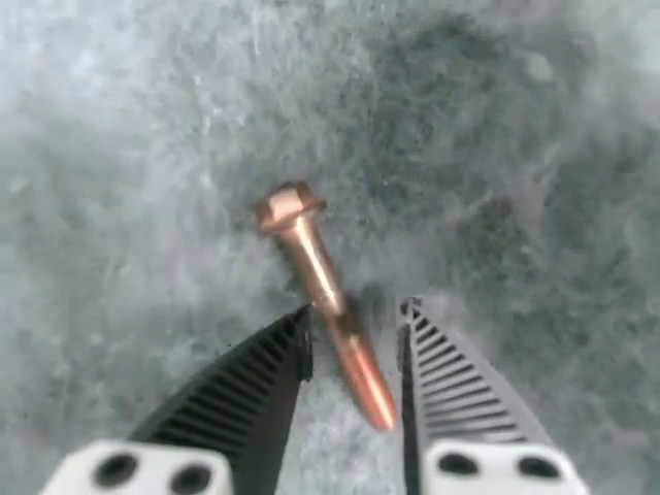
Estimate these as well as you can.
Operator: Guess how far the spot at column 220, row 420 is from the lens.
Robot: around 8.8 cm
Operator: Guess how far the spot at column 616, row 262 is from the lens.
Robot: around 12.5 cm
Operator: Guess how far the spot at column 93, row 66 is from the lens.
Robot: around 13.9 cm
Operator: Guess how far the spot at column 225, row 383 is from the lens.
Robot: around 9.8 cm
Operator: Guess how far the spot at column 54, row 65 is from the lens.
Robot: around 14.1 cm
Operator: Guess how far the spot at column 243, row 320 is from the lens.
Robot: around 14.1 cm
